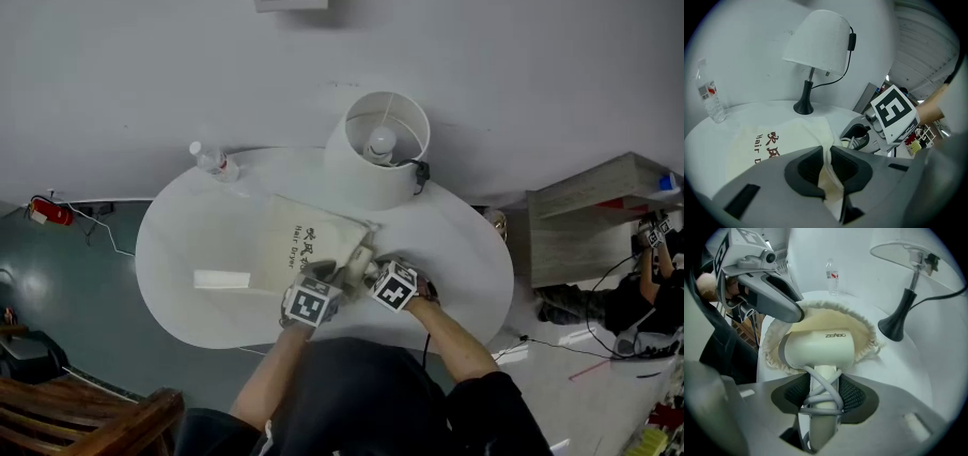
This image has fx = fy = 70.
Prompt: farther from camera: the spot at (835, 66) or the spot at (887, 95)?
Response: The spot at (835, 66)

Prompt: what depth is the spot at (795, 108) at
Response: 29.1 cm

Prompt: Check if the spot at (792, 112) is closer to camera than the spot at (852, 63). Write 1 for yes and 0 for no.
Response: 1

